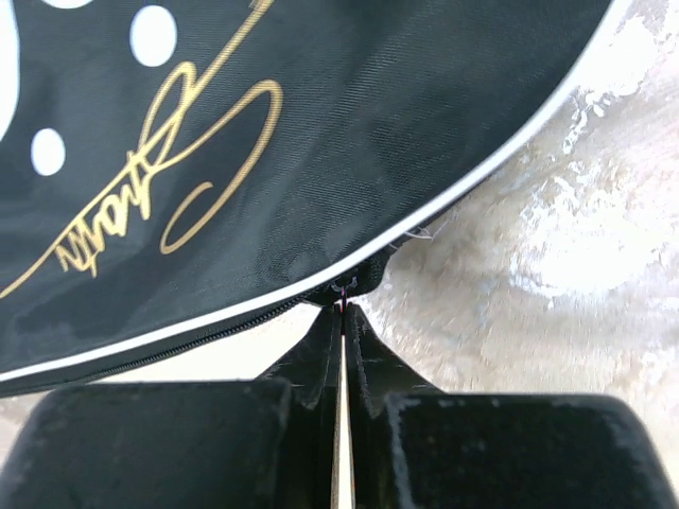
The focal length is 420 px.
Operator: Report the depth value at the spot at column 458, row 22.
Robot: I'd say 10.3 centimetres.
Operator: Is the spot at column 636, row 141 out past 24 centimetres from the camera? Yes or no?
Robot: No.
Operator: Estimate the true distance between the spot at column 464, row 246 and the spot at column 615, row 276.
Robot: Estimated: 5.3 centimetres.
Operator: How far back from the lens is the spot at column 418, row 152?
Robot: 10.8 centimetres, roughly.
Operator: As seen in the photo, which lies farther from the camera: the spot at column 615, row 276 or the spot at column 293, row 442?
Robot: The spot at column 615, row 276, I'd say.
Operator: how far is it the spot at column 636, row 141 to the spot at column 418, row 152
Robot: Close to 7.8 centimetres.
